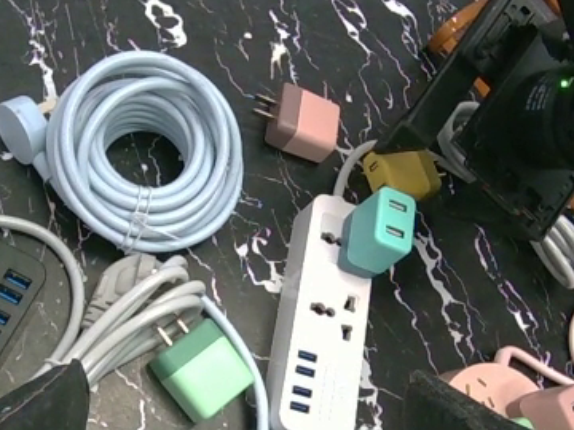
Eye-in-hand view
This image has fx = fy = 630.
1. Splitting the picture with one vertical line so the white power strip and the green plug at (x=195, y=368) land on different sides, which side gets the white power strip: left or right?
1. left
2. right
2. right
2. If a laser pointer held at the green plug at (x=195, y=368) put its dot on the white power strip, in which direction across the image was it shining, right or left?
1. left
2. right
2. right
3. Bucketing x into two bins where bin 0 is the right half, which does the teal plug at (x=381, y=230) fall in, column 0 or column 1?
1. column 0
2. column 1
1. column 0
